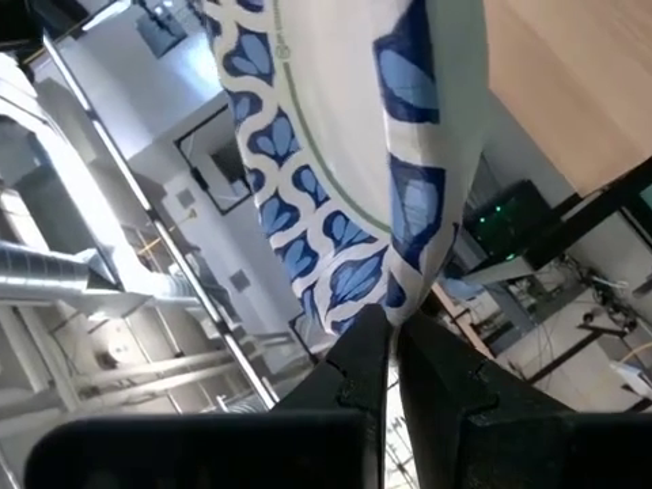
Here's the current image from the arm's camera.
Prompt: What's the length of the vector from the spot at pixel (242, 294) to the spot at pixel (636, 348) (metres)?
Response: 3.238

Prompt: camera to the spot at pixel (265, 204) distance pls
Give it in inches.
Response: 8.1

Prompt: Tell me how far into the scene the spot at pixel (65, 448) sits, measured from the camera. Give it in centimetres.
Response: 3.7

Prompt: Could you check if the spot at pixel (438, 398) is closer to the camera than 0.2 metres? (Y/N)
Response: Y.

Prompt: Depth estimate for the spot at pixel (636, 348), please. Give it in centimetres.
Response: 256.1

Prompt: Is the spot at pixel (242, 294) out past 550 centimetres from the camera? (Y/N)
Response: N.

